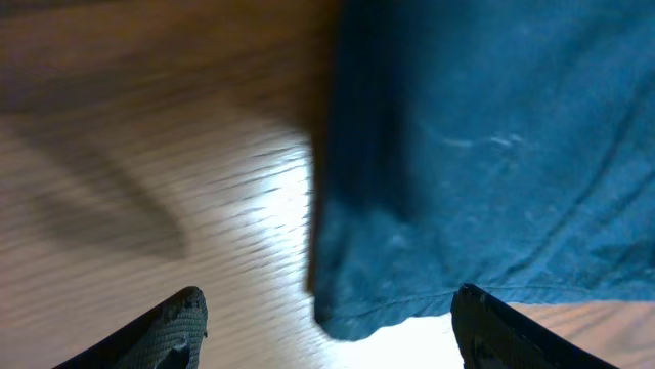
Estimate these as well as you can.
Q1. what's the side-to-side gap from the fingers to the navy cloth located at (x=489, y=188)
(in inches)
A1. 2.3 in to the right

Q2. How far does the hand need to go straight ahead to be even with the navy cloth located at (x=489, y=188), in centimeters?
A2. approx. 3.9 cm

